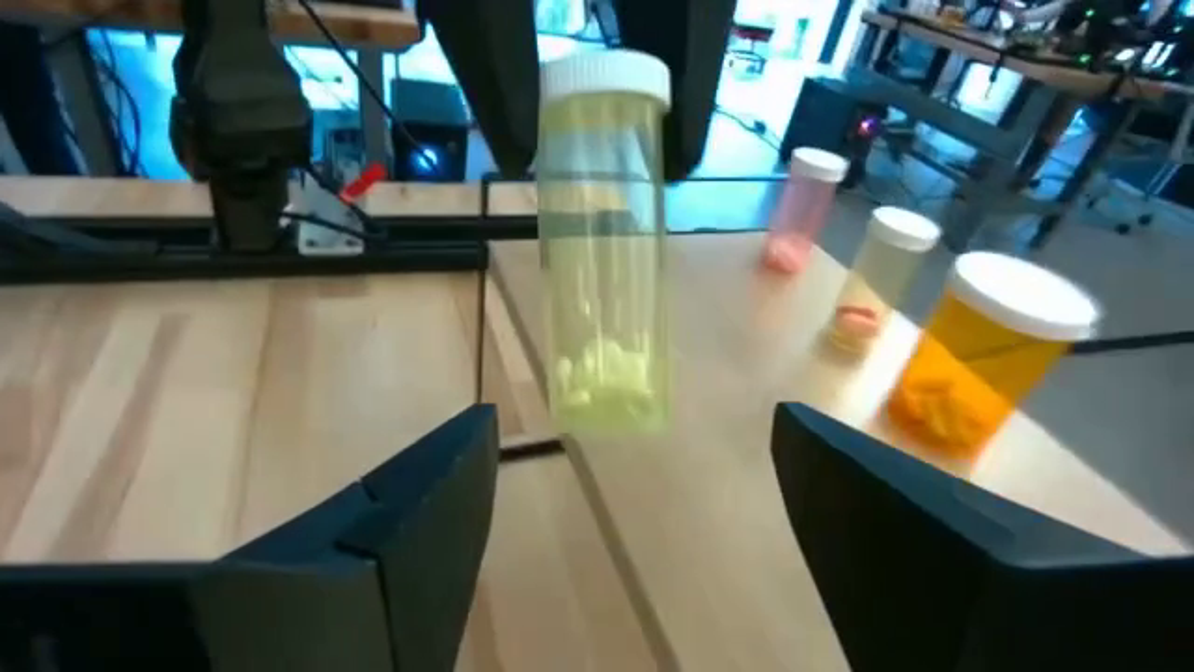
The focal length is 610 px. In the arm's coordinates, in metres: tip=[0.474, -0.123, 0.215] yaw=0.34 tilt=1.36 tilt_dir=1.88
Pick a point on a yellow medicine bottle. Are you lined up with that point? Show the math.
Yellow medicine bottle: pixel (601, 280)
Spot straight below the gripper: (651, 431)
Offset right in the image ≈ -0.014 m
Offset up in the image ≈ 0.000 m
Image right, in the arm's axes = (cos(yaw), sin(yaw)) = (cos(0.34), sin(0.34)) = (0.943, 0.333)
Image up, in the arm's axes = (-sin(yaw), cos(yaw)) = (-0.333, 0.943)
Move = offset right × image right + offset up × image up = -0.014 × (0.943, 0.333) + 0.000 × (-0.333, 0.943) = (-0.013, -0.005) m
New position = tip + move = (0.474, -0.123) + (-0.013, -0.005) = (0.461, -0.128) m
Length of the move = √((-0.013)² + (-0.005)²) = 0.014 m
Lined up (within 0.02 m)? 0.014 < 0.02, so yes
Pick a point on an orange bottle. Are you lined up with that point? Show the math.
Orange bottle: pixel (980, 355)
Spot straight below the gripper: (651, 431)
Offset right in the image ≈ 0.128 m
Offset up in the image ≈ 0.088 m
Image right, in the arm's axes = (cos(yaw), sin(yaw)) = (cos(0.34), sin(0.34)) = (0.943, 0.333)
Image up, in the arm's axes = (-sin(yaw), cos(yaw)) = (-0.333, 0.943)
Move = offset right × image right + offset up × image up = 0.128 × (0.943, 0.333) + 0.088 × (-0.333, 0.943) = (0.091, 0.126) m
New position = tip + move = (0.474, -0.123) + (0.091, 0.126) = (0.565, 0.003) m
Length of the move = √(0.091² + 0.126²) = 0.155 m
Lined up (within 0.02 m)? 0.155 ≥ 0.02, so no
